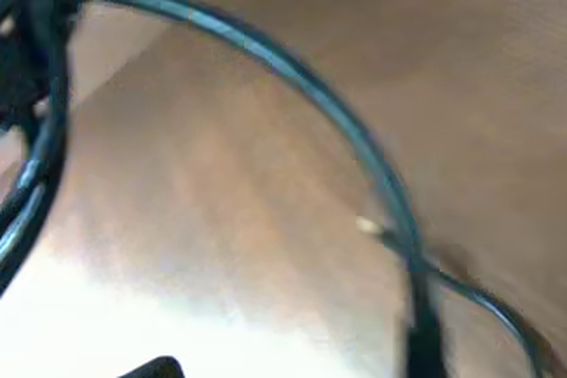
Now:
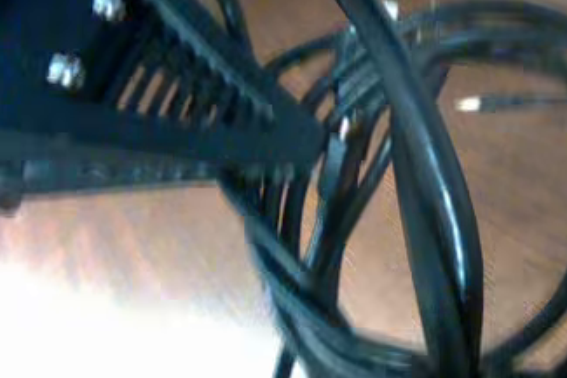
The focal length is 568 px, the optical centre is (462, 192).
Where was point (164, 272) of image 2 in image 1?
[127, 258]
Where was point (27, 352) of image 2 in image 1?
[10, 320]
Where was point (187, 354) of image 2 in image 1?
[129, 328]
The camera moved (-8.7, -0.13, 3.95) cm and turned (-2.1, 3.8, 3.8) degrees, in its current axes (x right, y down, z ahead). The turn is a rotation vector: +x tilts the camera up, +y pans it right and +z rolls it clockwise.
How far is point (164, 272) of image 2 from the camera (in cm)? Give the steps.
In image 1: (127, 258)
Lens distortion: small
Corrected for the turn = (127, 258) rotated by (2.1, -3.8, -3.8) degrees = (80, 263)
Disparity in x = 80 - 164 = -84 px
Pixels from centre = 80 - 462 = -382 px
Depth = (focal length * move right - pixels from centre * move ahead) / disparity = (568 * (-8.7) - (-382) * 3.95) / (-84) = (-4941.6 - (-1508.9)) / (-84) = -3432.7 / (-84) = 40.9 cm
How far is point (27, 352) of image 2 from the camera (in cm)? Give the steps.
In image 1: (10, 320)
Lens distortion: too large to triangulate
Estimated depth ~ 42.9 cm
